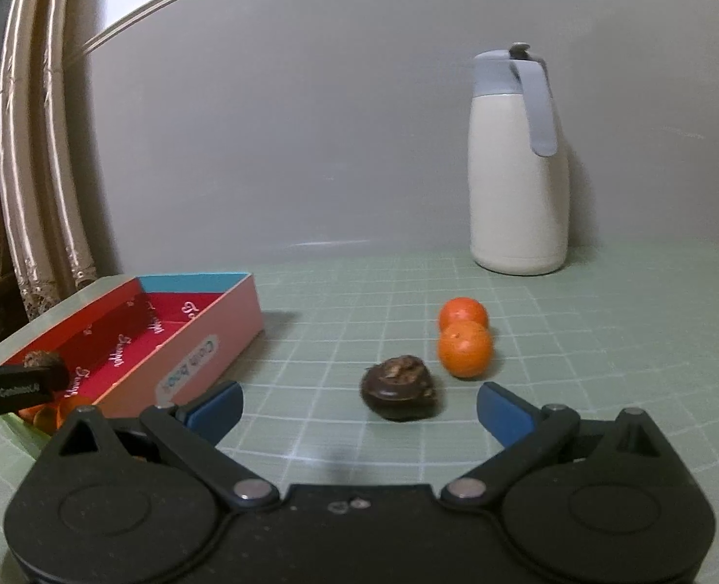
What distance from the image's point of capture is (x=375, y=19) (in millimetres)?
444

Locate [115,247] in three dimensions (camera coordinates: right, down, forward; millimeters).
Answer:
(-559, -105, 693)

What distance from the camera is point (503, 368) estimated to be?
256 mm

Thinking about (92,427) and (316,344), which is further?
(316,344)

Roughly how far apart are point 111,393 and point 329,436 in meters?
0.137

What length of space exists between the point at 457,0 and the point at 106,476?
629mm

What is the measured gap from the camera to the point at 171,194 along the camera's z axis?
0.619m

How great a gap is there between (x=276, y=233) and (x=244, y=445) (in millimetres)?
448

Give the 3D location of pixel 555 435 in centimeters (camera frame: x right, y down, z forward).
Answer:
(4.6, 3.3, 7.1)

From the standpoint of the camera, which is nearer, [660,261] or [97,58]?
[660,261]

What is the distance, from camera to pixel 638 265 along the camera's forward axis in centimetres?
39.9

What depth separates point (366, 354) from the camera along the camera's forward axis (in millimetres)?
300

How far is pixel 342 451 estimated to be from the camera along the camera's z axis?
7.95 inches

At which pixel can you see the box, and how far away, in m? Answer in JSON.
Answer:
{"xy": [209, 353], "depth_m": 0.270}

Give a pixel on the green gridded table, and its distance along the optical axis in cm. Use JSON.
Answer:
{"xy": [614, 339], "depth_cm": 26.2}

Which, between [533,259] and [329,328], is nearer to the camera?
[329,328]

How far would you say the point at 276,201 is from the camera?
1.918 feet

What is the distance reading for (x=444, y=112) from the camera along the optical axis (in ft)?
1.581

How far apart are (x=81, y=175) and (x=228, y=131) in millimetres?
421
